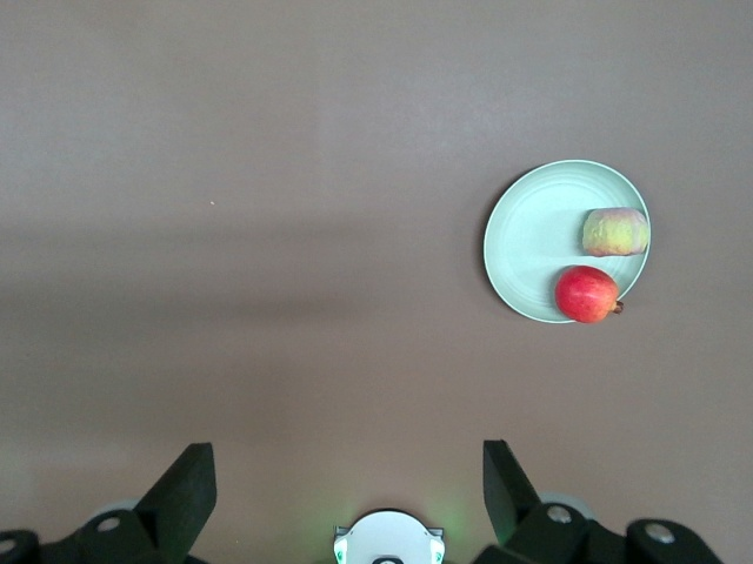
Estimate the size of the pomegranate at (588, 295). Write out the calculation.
Real size ≈ 7.4 cm
Endpoints: (588, 267), (588, 322)
Size in pixels = 322 − 267 = 55 px
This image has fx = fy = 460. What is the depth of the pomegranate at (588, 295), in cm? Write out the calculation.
Distance = focal length × real size ÷ size in pixels = 460 × 7.4 ÷ 55 = 61.9 cm
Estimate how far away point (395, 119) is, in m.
0.603
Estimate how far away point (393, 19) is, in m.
0.571
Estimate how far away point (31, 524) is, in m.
0.796
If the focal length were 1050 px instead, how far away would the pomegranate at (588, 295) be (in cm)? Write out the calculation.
Distance = focal length × real size ÷ size in pixels = 1050 × 7.4 ÷ 55 = 141.3 cm
